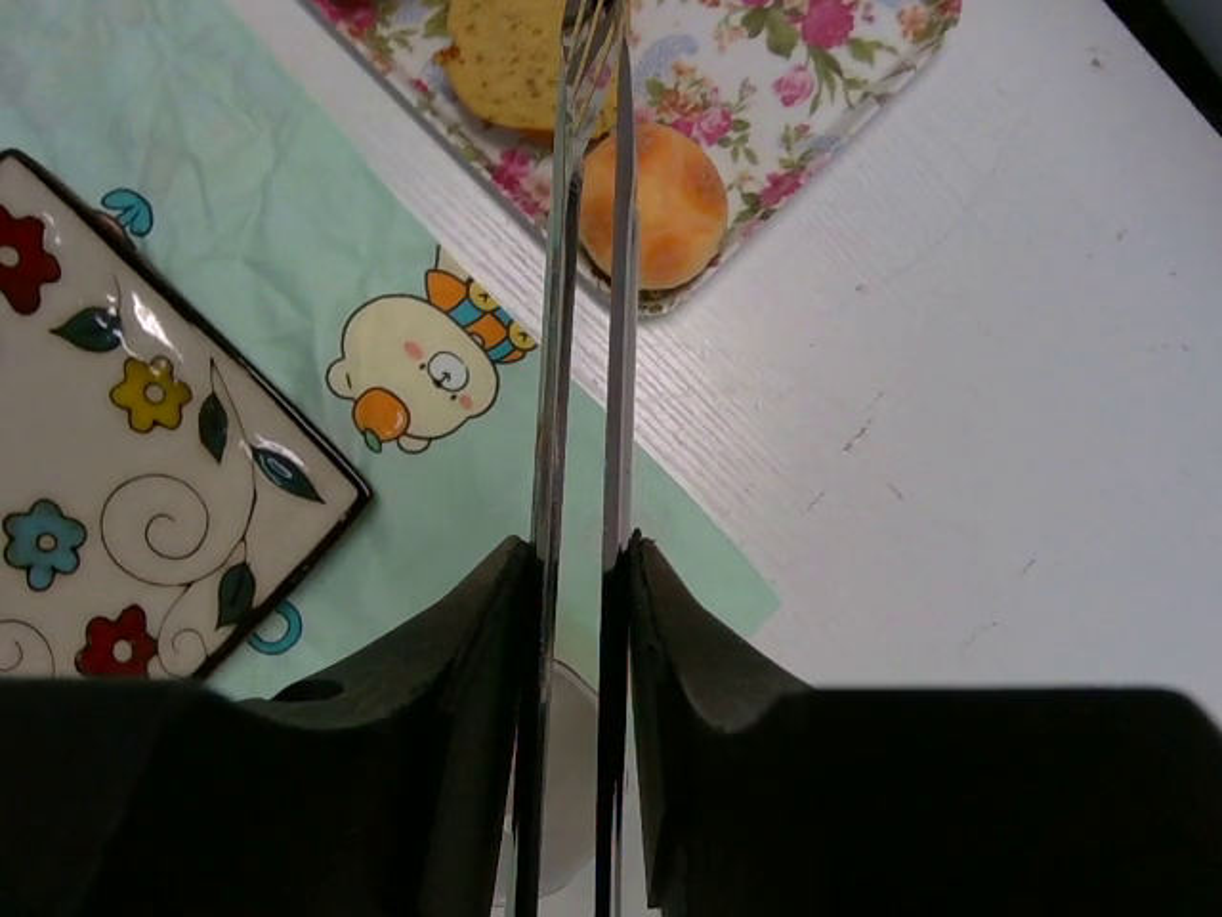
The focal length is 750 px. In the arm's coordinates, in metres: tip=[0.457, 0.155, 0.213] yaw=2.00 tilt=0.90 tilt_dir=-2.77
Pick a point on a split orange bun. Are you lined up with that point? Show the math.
Split orange bun: pixel (680, 191)
Where the gripper would land if lowered straight down: (567, 510)
Gap right in the image ≈ 0.044 m
Gap up in the image ≈ 0.130 m
Image right, in the arm's axes = (cos(yaw), sin(yaw)) = (cos(2.00), sin(2.00)) = (-0.416, 0.909)
Image up, in the arm's axes = (-sin(yaw), cos(yaw)) = (-0.909, -0.416)
Move = gap right * image right + gap up * image up = 0.044 * (-0.416, 0.909) + 0.130 * (-0.909, -0.416) = (-0.136, -0.014) m
New position = tip + move = (0.457, 0.155) + (-0.136, -0.014) = (0.321, 0.141) m
Length of the move = sqrt((-0.136)^2 + (-0.014)^2) = 0.137 m
Lined up (within 0.02 m)? 0.137 >= 0.02, so no
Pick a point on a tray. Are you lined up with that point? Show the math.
Tray: pixel (770, 81)
Where the gripper would land if lowered straight down: (567, 510)
Gap right in the image ≈ 0.090 m
Gap up in the image ≈ 0.195 m
Image right, in the arm's axes = (cos(yaw), sin(yaw)) = (cos(2.00), sin(2.00)) = (-0.416, 0.909)
Image up, in the arm's axes = (-sin(yaw), cos(yaw)) = (-0.909, -0.416)
Move = gap right * image right + gap up * image up = 0.090 * (-0.416, 0.909) + 0.195 * (-0.909, -0.416) = (-0.215, 0.001) m
New position = tip + move = (0.457, 0.155) + (-0.215, 0.001) = (0.242, 0.156) m
Length of the move = sqrt((-0.215)^2 + 0.001^2) = 0.215 m
Lined up (within 0.02 m)? 0.215 >= 0.02, so no
